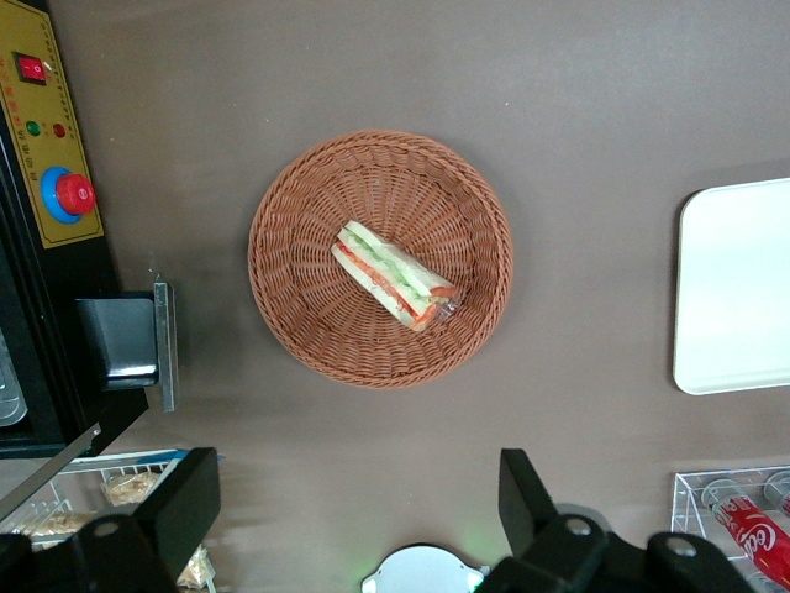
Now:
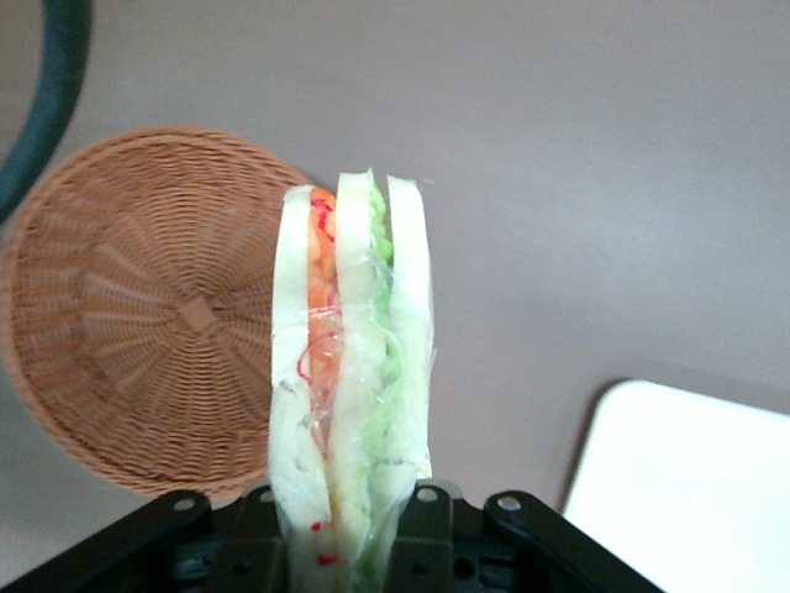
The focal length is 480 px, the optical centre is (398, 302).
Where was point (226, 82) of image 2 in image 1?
[336, 91]
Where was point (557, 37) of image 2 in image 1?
out of view
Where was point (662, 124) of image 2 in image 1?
out of view
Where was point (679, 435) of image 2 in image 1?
[748, 217]
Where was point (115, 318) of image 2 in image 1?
[325, 286]
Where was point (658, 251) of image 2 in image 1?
[696, 86]
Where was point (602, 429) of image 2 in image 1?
[689, 234]
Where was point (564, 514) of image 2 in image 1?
[677, 303]
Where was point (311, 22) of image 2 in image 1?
[381, 20]
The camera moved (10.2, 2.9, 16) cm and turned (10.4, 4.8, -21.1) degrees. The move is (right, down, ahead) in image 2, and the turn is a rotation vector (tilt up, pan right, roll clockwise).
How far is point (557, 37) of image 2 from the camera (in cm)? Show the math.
Same point in image 1: out of view, so can't triangulate
Depth ≈ 38.3 cm
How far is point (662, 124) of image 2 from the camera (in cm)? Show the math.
Same point in image 1: out of view, so can't triangulate
Depth ≈ 38.8 cm
